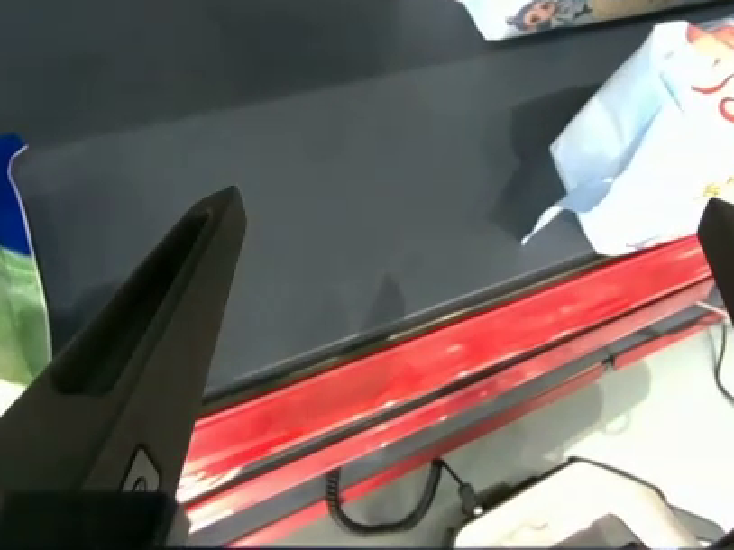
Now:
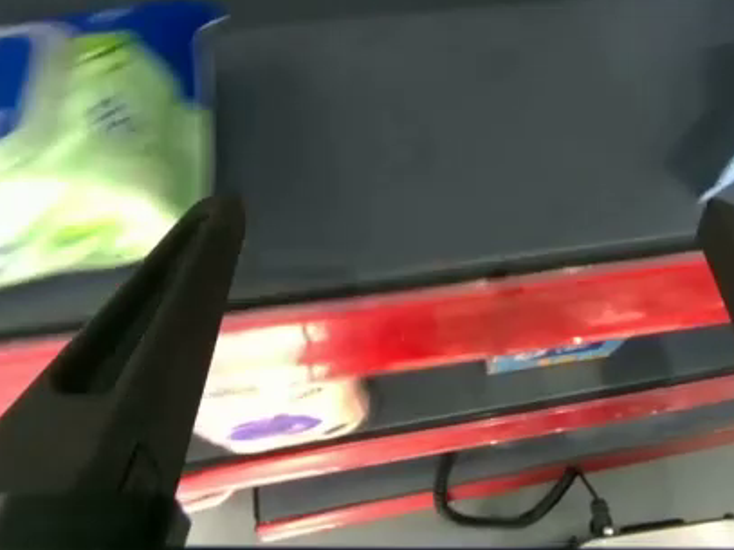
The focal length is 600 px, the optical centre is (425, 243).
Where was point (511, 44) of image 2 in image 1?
[335, 131]
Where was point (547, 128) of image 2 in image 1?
[382, 210]
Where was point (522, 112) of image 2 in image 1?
[357, 198]
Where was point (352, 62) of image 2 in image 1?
[183, 170]
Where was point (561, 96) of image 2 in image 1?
[389, 176]
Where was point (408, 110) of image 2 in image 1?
[251, 213]
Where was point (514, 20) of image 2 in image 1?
[334, 107]
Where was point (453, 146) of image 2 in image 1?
[301, 242]
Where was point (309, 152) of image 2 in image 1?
hidden
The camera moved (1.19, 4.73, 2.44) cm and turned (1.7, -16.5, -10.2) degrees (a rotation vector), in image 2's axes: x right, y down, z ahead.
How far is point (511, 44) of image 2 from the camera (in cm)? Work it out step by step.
In image 1: (335, 131)
Lens distortion: small
Without the rotation = (335, 131) rotated by (-1.7, 16.5, 10.2) degrees = (528, 150)
Disparity in y = 150 - 44 = 106 px
Pixels from centre = 150 - 243 = -93 px
Depth = (focal length * move down - pixels from centre * move ahead) / disparity = (600 * 4.73 - (-93) * 2.44) / 106 = (2838 - (-226.92)) / 106 = 3064.92 / 106 = 28.9 cm
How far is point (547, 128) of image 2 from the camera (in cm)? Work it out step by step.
In image 1: (382, 210)
Lens distortion: small
Without the rotation = (382, 210) rotated by (-1.7, 16.5, 10.2) degrees = (561, 236)
Disparity in y = 236 - 128 = 108 px
Pixels from centre = 236 - 243 = -7 px
Depth = (focal length * move down - pixels from centre * move ahead) / disparity = (600 * 4.73 - (-7) * 2.44) / 108 = (2838 - (-17.08)) / 108 = 2855.08 / 108 = 26.4 cm
